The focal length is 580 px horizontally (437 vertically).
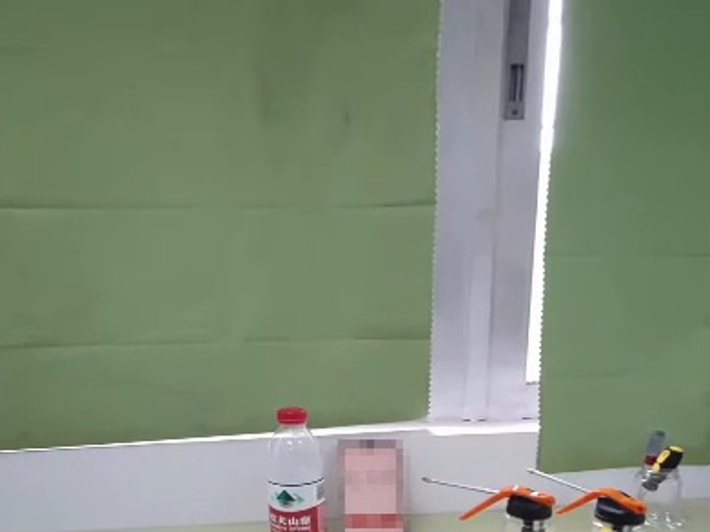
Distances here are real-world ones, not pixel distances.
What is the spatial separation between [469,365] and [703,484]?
39.8 cm

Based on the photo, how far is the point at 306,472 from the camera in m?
0.576

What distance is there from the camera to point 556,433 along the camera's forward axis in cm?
70.6

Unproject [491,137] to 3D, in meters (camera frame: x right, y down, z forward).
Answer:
(0.167, -0.190, 0.795)

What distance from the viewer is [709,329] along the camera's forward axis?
739 mm

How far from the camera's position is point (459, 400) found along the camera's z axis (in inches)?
30.95

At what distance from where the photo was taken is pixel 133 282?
2.072 ft

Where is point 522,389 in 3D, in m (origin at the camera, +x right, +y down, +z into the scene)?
(0.238, 0.229, 0.785)

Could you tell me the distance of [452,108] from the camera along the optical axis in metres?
0.804

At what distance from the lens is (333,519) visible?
0.608 meters

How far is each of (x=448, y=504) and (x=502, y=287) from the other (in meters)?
0.379

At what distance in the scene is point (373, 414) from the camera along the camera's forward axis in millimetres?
689

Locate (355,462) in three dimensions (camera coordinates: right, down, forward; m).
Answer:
(0.003, 0.308, 0.639)

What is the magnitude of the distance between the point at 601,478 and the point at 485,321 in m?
0.310

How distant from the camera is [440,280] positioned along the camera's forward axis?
0.801 m

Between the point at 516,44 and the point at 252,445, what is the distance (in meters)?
0.685

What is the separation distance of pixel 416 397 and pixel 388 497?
168 mm
